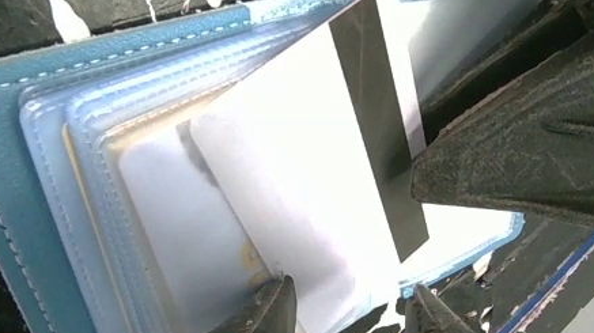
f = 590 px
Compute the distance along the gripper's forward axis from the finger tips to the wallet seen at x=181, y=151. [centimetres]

Approx. 0.6 cm.

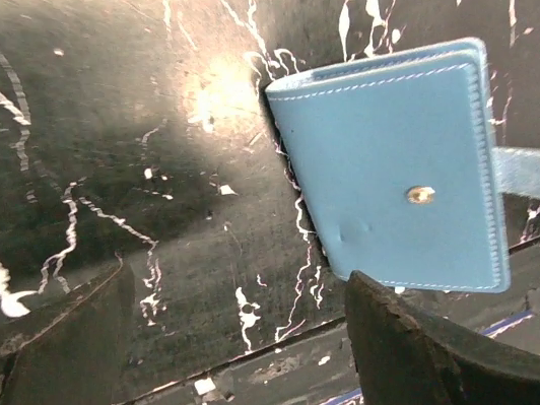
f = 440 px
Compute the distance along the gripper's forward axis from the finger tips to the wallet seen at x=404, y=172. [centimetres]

Approx. 4.0 cm.

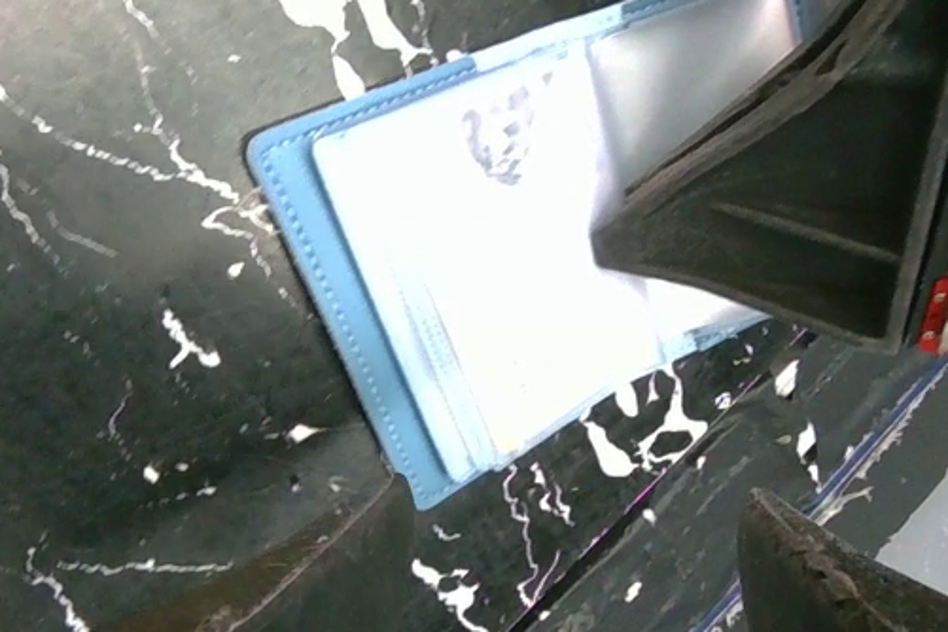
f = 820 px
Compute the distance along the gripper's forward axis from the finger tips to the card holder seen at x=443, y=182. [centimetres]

Approx. 8.3 cm.

